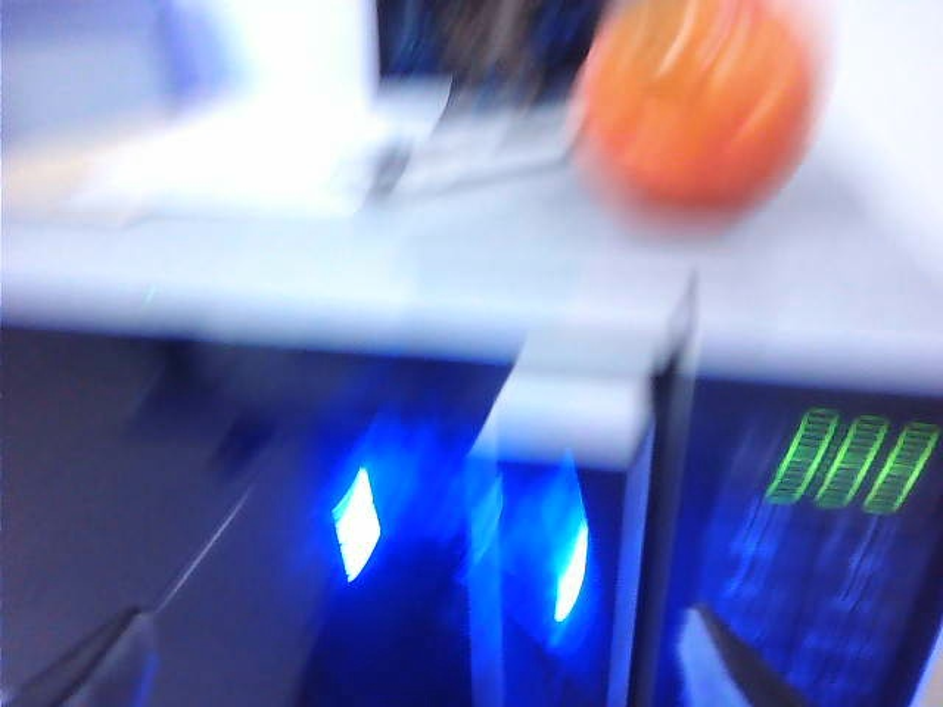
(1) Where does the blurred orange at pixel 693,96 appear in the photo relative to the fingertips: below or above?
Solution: Above
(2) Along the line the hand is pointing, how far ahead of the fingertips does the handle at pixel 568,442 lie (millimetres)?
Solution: Around 60 millimeters
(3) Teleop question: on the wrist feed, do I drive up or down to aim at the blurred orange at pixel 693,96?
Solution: Up
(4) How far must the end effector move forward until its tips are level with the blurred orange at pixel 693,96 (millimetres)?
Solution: Around 136 millimeters
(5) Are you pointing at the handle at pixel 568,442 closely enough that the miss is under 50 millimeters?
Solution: Yes
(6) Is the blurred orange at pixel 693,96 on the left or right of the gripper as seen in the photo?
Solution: Right
